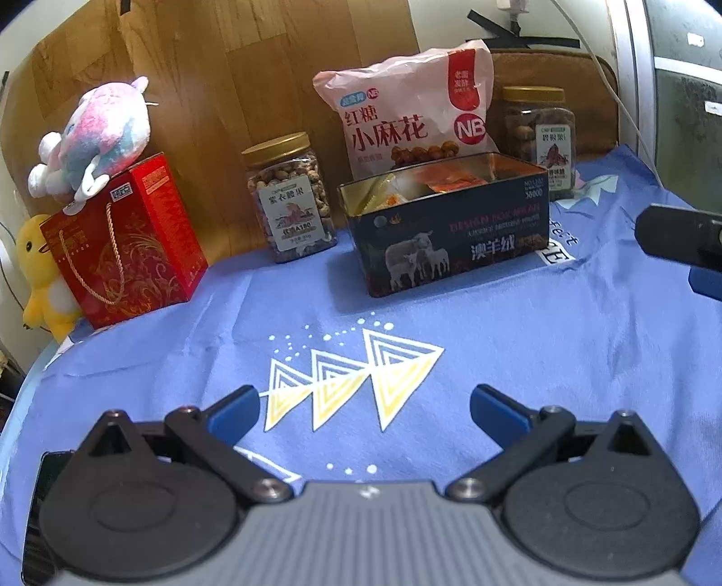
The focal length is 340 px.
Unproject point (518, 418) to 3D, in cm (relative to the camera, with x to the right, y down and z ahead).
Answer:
(4.7, 3.5, 9.6)

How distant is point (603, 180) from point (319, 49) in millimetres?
458

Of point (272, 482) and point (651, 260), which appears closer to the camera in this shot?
point (272, 482)

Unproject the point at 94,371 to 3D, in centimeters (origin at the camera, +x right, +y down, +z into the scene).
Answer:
(-33.7, 7.6, 30.5)

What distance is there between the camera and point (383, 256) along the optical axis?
29.4 centimetres

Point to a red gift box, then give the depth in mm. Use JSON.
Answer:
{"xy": [121, 243], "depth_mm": 340}

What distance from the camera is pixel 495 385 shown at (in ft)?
0.686

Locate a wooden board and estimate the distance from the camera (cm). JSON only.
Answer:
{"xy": [216, 76], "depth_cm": 34.8}

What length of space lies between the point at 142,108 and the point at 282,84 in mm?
197

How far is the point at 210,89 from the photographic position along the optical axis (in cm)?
35.7

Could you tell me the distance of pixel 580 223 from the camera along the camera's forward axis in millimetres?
341

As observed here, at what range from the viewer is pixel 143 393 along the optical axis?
0.864ft

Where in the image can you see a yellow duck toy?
(40, 280)

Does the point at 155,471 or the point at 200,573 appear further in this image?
the point at 155,471

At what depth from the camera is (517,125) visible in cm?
37.4

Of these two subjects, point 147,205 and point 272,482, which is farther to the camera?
point 147,205

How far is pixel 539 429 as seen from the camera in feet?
0.262

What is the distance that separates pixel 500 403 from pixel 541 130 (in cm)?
40.6

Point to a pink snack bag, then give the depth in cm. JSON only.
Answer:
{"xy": [413, 112], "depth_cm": 36.0}

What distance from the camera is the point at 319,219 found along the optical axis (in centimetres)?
41.1

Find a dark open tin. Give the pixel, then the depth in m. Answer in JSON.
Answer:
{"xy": [451, 235], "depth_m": 0.292}

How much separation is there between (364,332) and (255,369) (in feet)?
0.317

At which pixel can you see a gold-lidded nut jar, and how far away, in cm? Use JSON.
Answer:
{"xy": [291, 198], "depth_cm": 38.5}
